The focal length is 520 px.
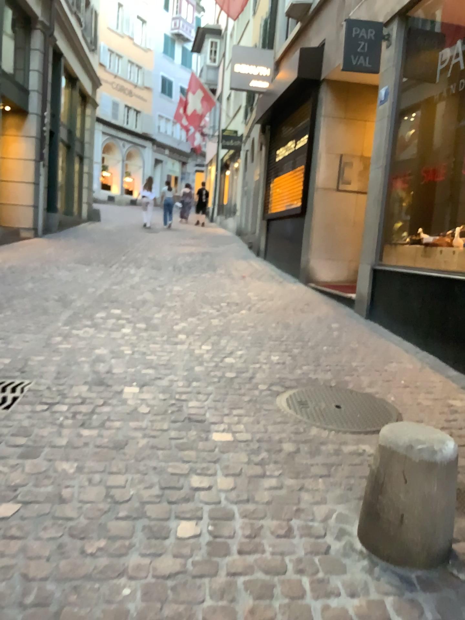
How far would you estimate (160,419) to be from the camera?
110 inches

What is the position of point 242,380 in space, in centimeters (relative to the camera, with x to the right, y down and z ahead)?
(7, 51, 349)

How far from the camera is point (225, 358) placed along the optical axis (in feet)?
12.8

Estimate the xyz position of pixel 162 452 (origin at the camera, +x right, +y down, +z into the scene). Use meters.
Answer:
(-0.32, 0.69, 2.42)

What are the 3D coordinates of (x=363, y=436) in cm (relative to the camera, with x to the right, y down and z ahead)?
(69, 70, 274)

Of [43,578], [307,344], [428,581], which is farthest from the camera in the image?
[307,344]

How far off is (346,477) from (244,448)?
50cm

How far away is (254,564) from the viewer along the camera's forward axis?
172cm

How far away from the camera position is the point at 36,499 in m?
2.00

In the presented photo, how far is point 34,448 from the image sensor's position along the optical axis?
2375mm

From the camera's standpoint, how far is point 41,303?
4938 millimetres

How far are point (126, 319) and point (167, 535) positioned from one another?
3044 millimetres

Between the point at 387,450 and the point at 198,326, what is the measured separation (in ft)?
9.97

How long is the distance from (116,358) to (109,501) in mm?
1796

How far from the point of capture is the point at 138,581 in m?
1.62

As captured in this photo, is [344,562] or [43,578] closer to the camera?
[43,578]

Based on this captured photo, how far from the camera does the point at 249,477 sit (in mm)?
2268

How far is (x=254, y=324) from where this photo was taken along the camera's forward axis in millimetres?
4941

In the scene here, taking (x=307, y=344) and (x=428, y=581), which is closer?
(x=428, y=581)

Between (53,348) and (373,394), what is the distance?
229 centimetres

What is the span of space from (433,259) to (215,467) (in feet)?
10.6

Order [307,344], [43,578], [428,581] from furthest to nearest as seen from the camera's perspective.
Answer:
[307,344] → [428,581] → [43,578]

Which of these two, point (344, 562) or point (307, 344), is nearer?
point (344, 562)
